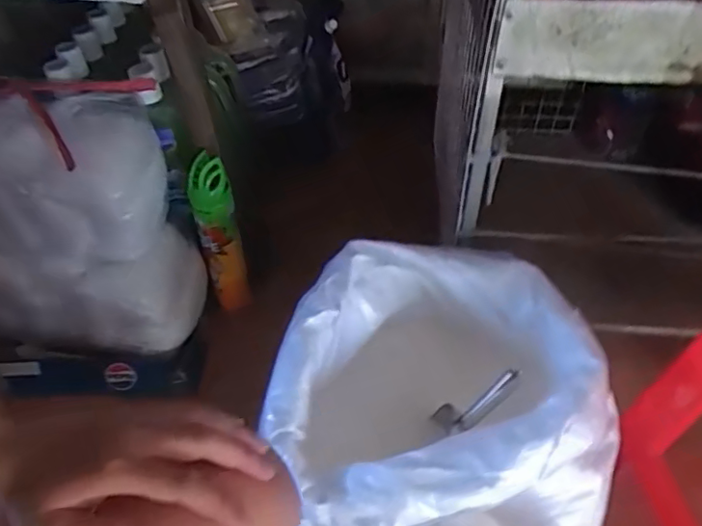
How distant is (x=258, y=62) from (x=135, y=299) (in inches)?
22.66

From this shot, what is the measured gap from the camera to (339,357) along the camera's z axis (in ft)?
2.345

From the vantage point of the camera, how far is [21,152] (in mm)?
798

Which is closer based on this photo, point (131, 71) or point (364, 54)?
point (131, 71)

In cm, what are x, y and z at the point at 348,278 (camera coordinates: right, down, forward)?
(-0.3, 1.9, 71.6)

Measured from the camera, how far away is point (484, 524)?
0.619 meters

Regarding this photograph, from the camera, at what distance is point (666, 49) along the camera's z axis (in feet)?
1.941

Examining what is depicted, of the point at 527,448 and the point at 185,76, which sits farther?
the point at 185,76

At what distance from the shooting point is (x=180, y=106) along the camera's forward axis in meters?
0.936

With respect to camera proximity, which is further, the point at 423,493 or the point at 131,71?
the point at 131,71

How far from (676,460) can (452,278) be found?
0.509 meters

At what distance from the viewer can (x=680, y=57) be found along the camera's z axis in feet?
1.961

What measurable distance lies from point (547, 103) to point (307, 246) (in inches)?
29.41

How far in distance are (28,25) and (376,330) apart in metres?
0.830

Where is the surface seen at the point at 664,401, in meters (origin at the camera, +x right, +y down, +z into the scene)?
(0.369, 0.163, 0.697)

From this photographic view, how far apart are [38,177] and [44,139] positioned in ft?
0.195

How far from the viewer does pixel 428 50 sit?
1477mm

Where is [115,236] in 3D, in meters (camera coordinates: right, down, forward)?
(-0.329, -0.037, 0.826)

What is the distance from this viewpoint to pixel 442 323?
0.738 metres

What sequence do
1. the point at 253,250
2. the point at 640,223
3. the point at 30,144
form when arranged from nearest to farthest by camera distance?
the point at 30,144, the point at 640,223, the point at 253,250

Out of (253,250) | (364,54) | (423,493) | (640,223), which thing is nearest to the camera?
(423,493)

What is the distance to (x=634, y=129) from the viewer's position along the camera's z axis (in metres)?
1.191

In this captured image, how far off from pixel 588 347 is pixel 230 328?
59.6 cm
